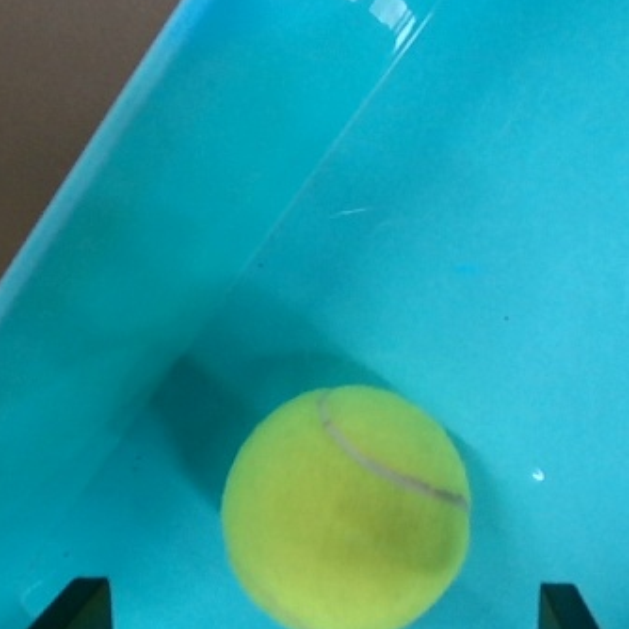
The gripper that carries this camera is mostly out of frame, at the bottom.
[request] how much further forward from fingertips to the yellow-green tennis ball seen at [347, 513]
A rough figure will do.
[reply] Approximately 3 centimeters
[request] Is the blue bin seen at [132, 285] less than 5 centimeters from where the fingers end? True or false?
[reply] False
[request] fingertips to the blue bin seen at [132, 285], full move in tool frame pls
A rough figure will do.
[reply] 5 centimeters to the left, 7 centimeters up, 1 centimeter forward
